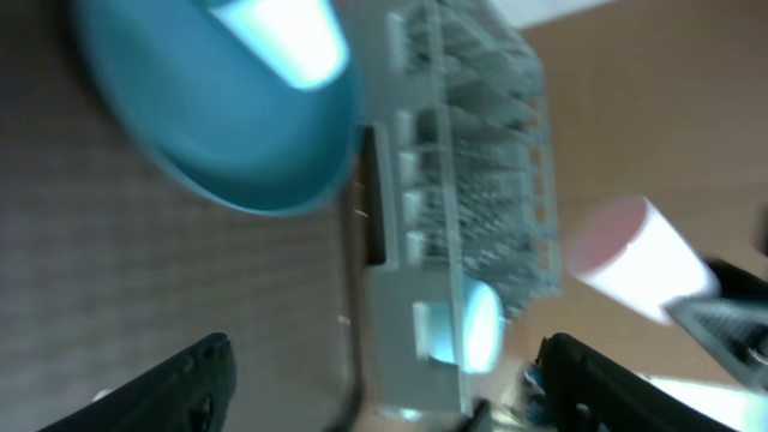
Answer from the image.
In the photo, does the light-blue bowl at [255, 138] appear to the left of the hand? Yes
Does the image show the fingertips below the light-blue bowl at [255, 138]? Yes
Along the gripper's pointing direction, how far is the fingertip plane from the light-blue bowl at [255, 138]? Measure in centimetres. 22.3
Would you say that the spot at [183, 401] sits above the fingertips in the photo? No
